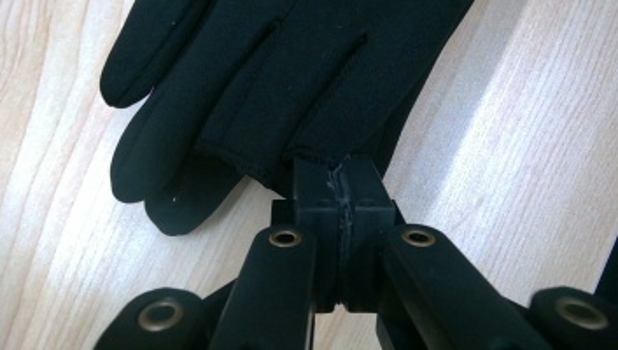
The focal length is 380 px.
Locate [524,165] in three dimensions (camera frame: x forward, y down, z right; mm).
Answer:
(153, -4, 86)

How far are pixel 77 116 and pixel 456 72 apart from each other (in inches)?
6.43

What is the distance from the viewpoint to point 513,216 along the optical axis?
151 millimetres

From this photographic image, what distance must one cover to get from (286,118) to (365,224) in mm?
62

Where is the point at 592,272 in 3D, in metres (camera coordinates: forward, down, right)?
(0.146, 0.038, 0.110)

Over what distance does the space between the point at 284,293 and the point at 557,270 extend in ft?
0.436

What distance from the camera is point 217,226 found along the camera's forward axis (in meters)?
0.155

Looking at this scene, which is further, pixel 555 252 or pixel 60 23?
pixel 60 23

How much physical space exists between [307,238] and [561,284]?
4.86 inches

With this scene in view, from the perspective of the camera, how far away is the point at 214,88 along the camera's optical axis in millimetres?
142

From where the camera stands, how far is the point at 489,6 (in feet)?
0.535

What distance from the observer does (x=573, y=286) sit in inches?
5.76

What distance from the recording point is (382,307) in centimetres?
8.4

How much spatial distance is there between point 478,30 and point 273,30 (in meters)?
0.087

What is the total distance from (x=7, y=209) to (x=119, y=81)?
0.265 feet

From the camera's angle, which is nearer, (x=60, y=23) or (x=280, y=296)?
(x=280, y=296)

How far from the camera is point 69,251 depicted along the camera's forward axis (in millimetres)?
157

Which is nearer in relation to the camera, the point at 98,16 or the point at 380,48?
the point at 380,48

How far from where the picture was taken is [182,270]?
0.504 feet

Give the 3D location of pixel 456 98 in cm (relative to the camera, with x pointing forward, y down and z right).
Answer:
(15.8, -3.1, 6.0)

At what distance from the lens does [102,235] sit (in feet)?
0.515

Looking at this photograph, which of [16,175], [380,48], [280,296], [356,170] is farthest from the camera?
[16,175]

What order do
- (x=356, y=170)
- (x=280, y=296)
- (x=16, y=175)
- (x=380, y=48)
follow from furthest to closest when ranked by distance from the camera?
(x=16, y=175)
(x=380, y=48)
(x=356, y=170)
(x=280, y=296)
